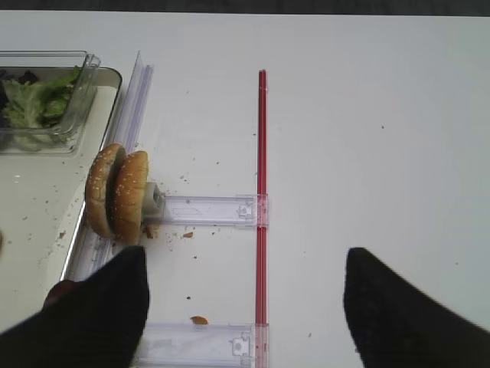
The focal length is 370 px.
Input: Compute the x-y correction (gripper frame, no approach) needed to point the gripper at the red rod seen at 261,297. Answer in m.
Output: right: 0.015, then down: 0.169
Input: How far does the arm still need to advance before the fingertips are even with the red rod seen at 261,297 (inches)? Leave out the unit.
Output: 7.5
